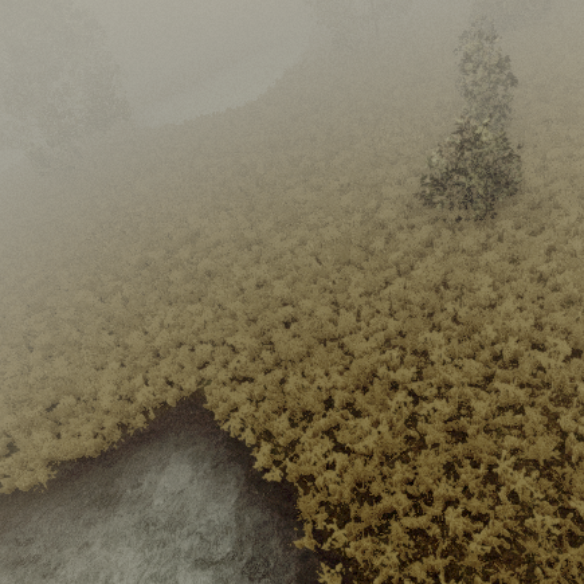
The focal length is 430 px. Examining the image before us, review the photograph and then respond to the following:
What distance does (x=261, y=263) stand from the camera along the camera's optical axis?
16.4 metres

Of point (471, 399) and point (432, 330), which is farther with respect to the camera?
point (432, 330)

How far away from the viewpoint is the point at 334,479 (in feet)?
28.5

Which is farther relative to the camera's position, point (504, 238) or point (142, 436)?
point (504, 238)

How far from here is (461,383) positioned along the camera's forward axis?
9648 mm

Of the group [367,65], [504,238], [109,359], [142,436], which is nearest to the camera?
[142,436]

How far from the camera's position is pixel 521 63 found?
25436mm

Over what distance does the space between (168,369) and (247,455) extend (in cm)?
435

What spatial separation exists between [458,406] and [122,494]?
8.36 meters

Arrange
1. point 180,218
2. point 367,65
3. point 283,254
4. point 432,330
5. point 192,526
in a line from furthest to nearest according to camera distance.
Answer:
1. point 367,65
2. point 180,218
3. point 283,254
4. point 432,330
5. point 192,526

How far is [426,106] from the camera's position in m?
25.4

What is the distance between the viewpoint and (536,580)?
6107mm

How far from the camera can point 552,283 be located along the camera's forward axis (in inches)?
436

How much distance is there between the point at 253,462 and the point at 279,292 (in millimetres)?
6251

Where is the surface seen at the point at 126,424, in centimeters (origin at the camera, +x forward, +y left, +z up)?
(1212, 469, -383)

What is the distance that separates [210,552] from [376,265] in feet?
30.8

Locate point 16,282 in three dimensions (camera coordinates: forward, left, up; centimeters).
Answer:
(2346, 1431, 33)

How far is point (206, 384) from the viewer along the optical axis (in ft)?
41.1

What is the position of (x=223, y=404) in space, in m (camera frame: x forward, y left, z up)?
(10.96, 1.76, -2.96)

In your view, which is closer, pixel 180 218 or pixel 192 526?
pixel 192 526

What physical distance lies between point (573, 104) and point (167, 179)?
924 inches

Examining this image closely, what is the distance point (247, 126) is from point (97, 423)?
27121 millimetres

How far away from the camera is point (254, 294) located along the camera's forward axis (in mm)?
15033
